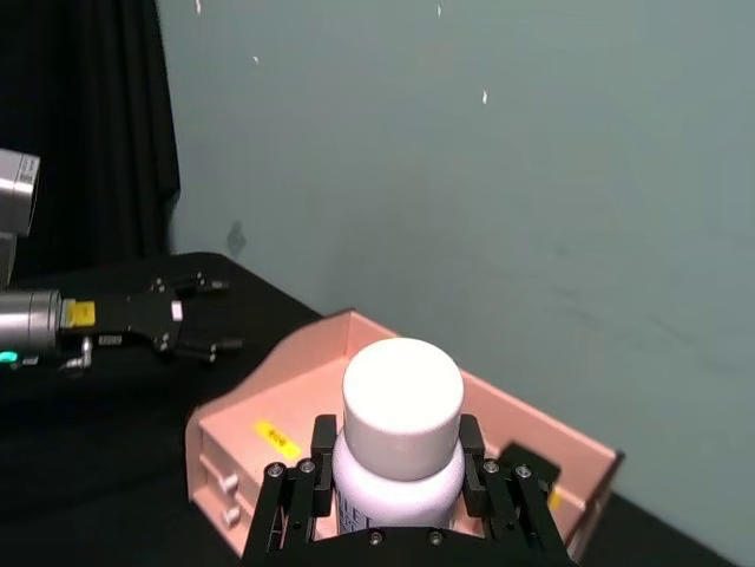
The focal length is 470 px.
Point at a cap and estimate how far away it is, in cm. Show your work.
Pixel: (402, 384)
Edges: (403, 338), (403, 480)
Span in the image = 480 - 338 = 142 px
Physical span ~ 4.0 cm
Distance = focal length * physical span / span in the image = 470 * 4.0 / 142 = 13.2 cm
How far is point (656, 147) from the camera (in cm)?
41.1
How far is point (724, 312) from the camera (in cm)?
40.4
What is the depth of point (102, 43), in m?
0.876
